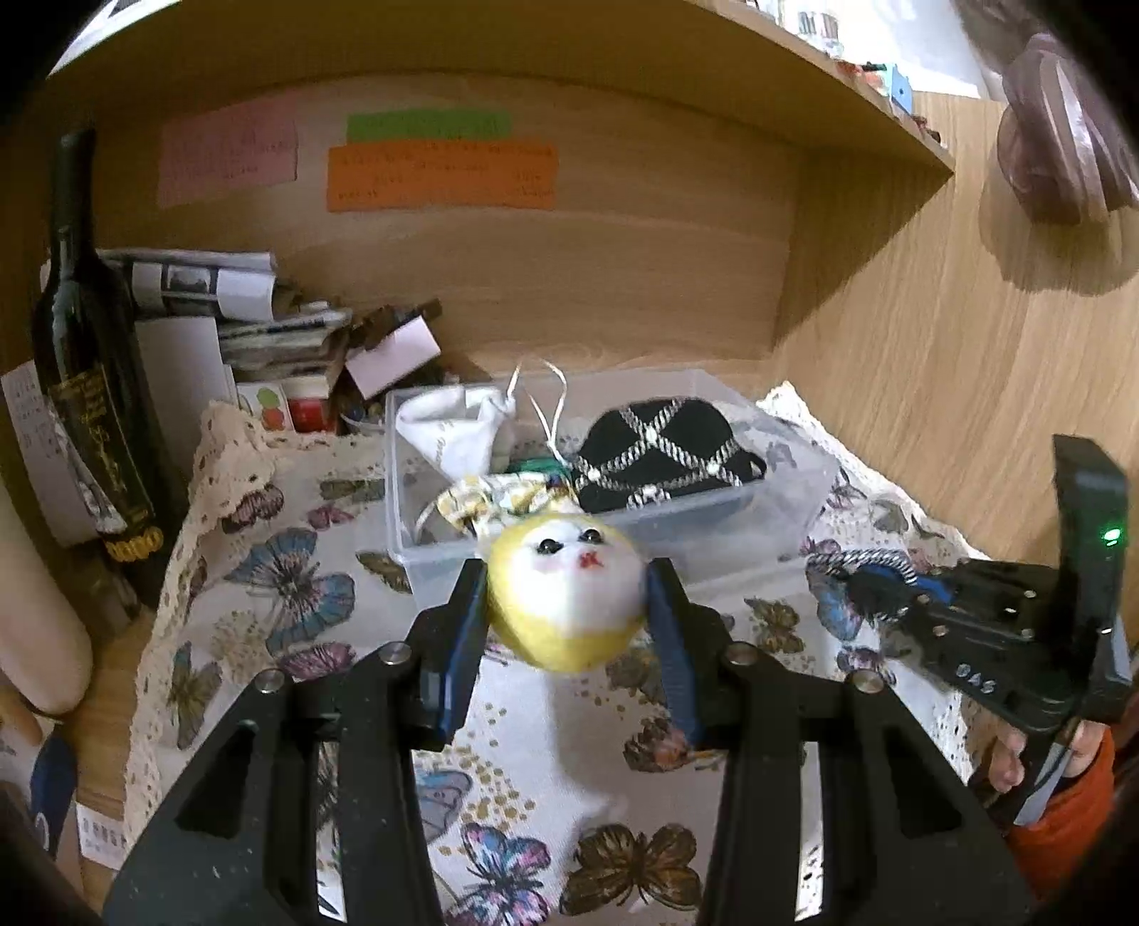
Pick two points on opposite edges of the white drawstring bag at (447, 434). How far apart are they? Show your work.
Real size ≈ 5.7 cm
Edges: (400, 436), (498, 432)
Apparent size = sqrt((498 - 400)^2 + (436 - 432)^2) = 98 px
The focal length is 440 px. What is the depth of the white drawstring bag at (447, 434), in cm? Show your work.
Depth = focal length * real size / apparent size = 440 * 5.7 / 98 = 25.6 cm
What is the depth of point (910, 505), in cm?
35.8
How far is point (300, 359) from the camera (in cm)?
25.5
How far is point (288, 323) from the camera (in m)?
0.249
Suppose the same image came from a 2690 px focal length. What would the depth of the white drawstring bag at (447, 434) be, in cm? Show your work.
Depth = focal length * real size / apparent size = 2690 * 5.7 / 98 = 156.5 cm
